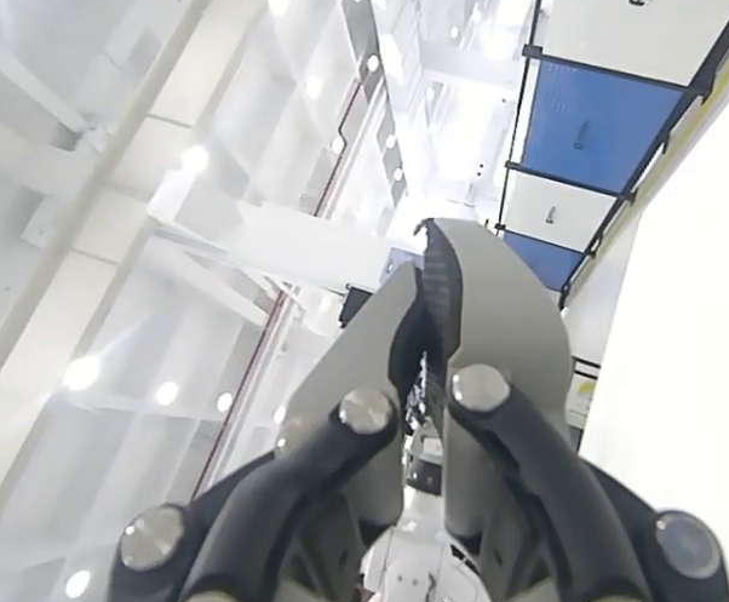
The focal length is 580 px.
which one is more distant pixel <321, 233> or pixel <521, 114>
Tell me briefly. pixel <321, 233>
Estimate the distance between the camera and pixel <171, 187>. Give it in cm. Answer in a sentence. I'd say 419 cm.
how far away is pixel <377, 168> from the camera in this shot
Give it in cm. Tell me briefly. Roughly 683 cm from the viewpoint.
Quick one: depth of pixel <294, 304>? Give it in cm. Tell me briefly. Approximately 661 cm.
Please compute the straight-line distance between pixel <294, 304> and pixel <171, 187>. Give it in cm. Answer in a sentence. That's roughly 265 cm.
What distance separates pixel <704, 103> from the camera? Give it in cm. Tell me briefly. Approximately 289 cm.
